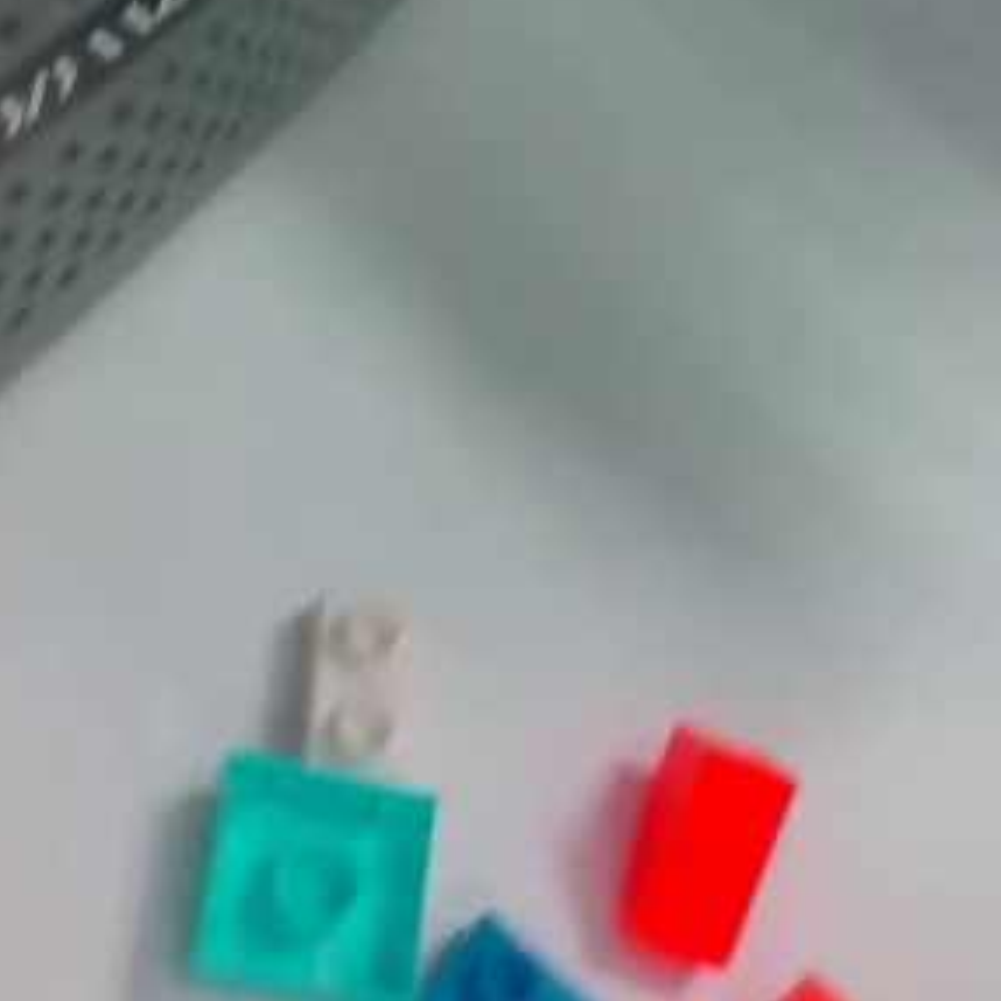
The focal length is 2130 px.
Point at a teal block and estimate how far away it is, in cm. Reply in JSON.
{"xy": [313, 876], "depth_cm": 30.8}
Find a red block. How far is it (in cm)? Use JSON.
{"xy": [712, 845], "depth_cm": 32.2}
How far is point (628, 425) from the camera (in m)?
0.38
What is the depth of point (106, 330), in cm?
35.3
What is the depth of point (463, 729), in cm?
33.6
